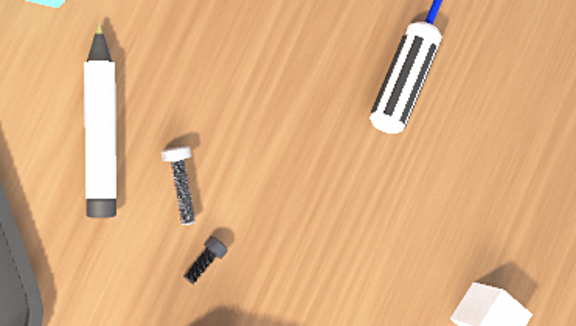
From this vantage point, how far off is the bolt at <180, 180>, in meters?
Estimated at 0.423 meters.
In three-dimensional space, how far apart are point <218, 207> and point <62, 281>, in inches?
Roughly 3.6 inches in a straight line.
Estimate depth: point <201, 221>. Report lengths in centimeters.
Maybe 43.9 centimeters.
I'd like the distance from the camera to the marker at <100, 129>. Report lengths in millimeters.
It's roughly 400 millimeters from the lens.
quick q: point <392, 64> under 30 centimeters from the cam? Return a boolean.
False
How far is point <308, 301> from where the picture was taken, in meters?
Depth: 0.467 meters.
